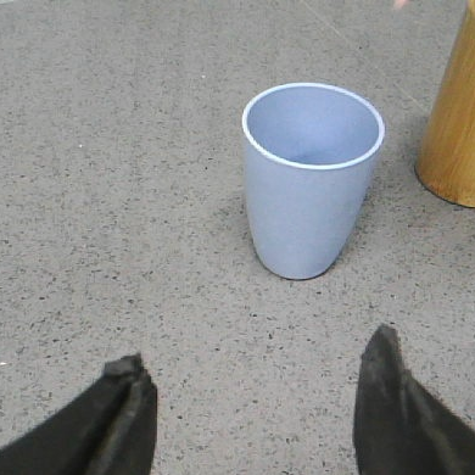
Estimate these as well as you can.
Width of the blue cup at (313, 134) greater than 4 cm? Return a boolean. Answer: True
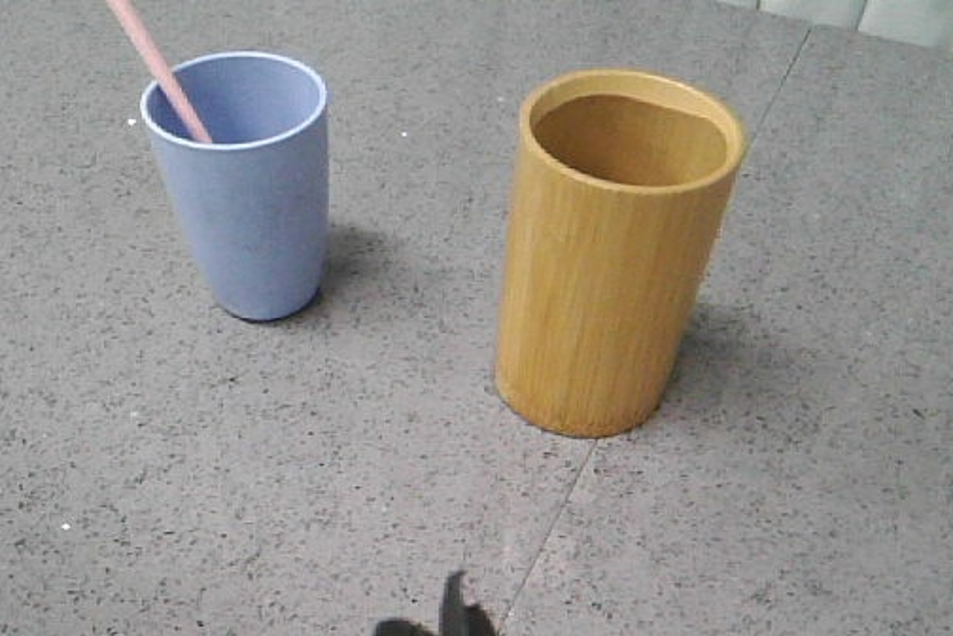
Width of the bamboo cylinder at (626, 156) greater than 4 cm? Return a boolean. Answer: True
